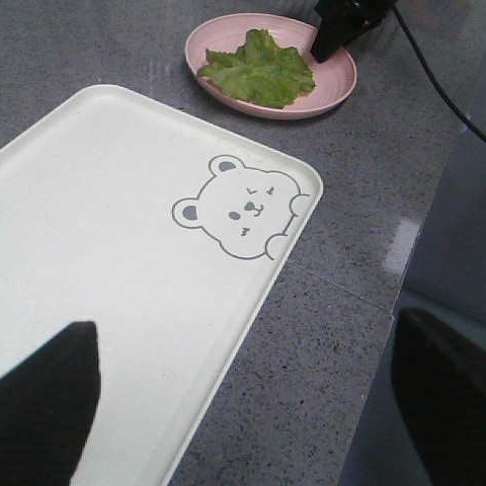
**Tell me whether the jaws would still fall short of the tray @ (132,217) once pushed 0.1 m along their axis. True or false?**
true

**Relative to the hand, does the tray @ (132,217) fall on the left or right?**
left

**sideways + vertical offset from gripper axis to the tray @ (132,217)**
left 0.089 m, down 0.080 m

